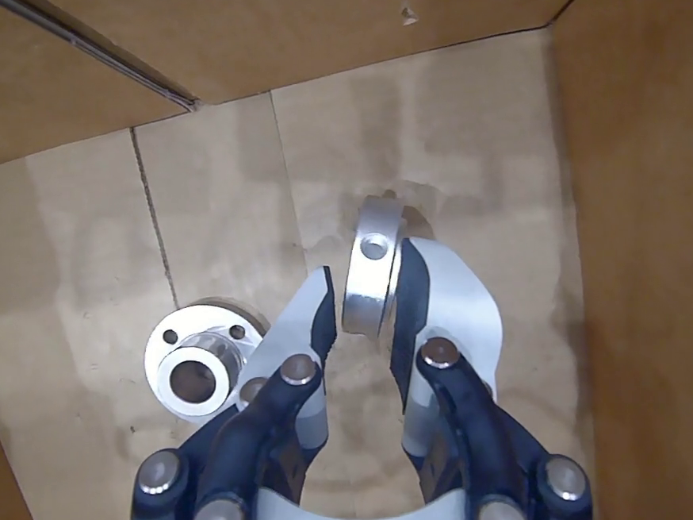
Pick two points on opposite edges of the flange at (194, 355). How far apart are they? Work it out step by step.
Physical size ≈ 4.9 cm
Endpoints: (165, 407), (224, 304)
Size in pixels = √((224 − 165)² + (407 − 304)²) = 119 px
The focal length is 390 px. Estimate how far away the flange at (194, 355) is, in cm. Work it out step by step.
Depth = focal length × physical size ÷ size in pixels = 390 × 4.9 ÷ 119 = 16.1 cm
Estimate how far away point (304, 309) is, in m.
0.105
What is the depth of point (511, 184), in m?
0.162
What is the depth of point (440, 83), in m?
0.157
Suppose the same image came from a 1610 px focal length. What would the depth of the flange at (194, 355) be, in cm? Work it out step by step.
Depth = focal length × physical size ÷ size in pixels = 1610 × 4.9 ÷ 119 = 66.3 cm
